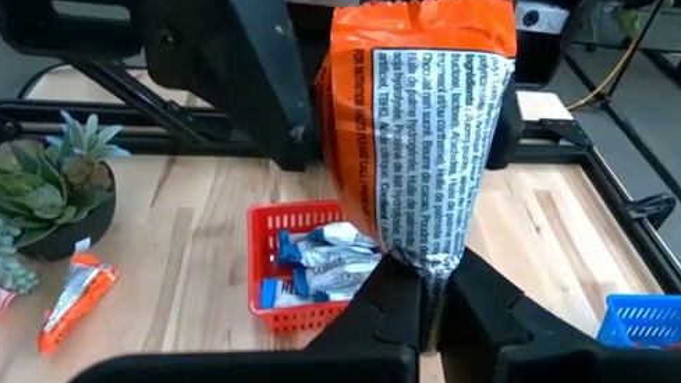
Prompt: Tell me: the packet seen at (417, 138) or the spot at pixel (561, 107), which is nearer the camera?
Response: The packet seen at (417, 138).

Prompt: Tell me: the spot at pixel (185, 59) or the spot at pixel (158, 110), which is nearer the camera?
Response: The spot at pixel (185, 59).

Prompt: Tell me: the spot at pixel (667, 13) or the spot at pixel (315, 57), which is nearer the camera?
Response: The spot at pixel (315, 57).

Prompt: Tell me: the spot at pixel (237, 293) or the spot at pixel (529, 78), which is nearer the camera?
Response: The spot at pixel (529, 78).

Prompt: Tell me the distance between the spot at pixel (158, 110) and the spot at pixel (529, 78).
Response: About 0.433 m.

Prompt: In the actual world, the packet seen at (417, 138) is how far from the spot at pixel (315, 57)?
Response: About 0.076 m.

